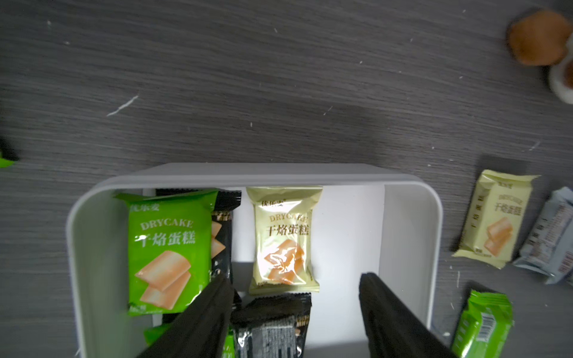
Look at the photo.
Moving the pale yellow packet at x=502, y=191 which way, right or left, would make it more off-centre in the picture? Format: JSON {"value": "right"}
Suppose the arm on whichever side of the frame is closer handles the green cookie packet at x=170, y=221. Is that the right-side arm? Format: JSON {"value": "no"}
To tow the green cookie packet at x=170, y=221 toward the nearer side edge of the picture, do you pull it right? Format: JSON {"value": "no"}
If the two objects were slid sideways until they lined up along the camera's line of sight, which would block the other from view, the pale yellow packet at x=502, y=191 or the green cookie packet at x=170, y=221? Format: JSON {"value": "the green cookie packet"}
